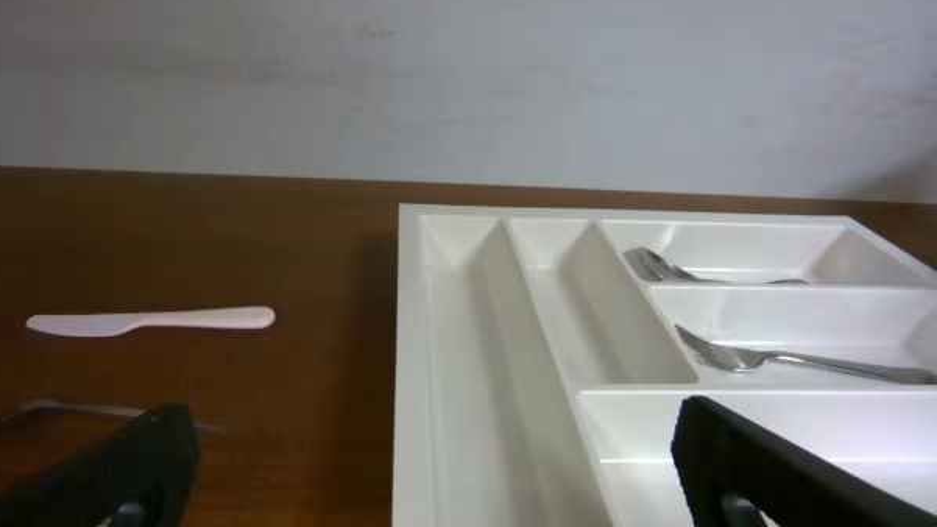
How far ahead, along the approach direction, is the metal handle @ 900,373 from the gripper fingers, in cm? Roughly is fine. 22 cm more.
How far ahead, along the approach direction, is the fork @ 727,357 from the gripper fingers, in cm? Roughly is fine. 23 cm more.
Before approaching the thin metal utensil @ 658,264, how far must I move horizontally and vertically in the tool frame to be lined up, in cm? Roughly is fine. You'd move 20 cm right and 14 cm down.
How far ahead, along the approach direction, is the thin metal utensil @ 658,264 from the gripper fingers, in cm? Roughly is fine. 33 cm more.
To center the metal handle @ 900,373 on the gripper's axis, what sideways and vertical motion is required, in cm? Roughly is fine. Move the gripper 34 cm right and 17 cm down.
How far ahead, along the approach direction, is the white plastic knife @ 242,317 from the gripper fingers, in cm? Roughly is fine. 24 cm more.
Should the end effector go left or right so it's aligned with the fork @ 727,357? Right, that's it.
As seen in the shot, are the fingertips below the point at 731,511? No.
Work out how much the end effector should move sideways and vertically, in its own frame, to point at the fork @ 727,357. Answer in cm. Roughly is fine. The in-plane displacement from the gripper axis to the fork @ 727,357 amounts to 21 cm right and 16 cm down.
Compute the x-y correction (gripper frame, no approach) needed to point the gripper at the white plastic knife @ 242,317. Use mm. Shift 146 mm left and 140 mm down.
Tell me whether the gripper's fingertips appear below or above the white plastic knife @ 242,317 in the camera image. The gripper's fingertips appear below the white plastic knife @ 242,317 in the camera image.
